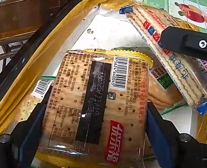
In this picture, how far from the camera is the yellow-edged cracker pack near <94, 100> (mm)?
It's roughly 105 mm from the lens.

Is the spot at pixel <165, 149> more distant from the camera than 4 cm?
Yes

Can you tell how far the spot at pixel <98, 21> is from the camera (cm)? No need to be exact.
Approximately 26 cm.

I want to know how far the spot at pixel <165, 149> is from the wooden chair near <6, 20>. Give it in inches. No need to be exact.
Just about 35 in.

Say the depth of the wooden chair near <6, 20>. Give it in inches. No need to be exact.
Roughly 28 in.

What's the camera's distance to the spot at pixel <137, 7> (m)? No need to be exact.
About 0.15 m.

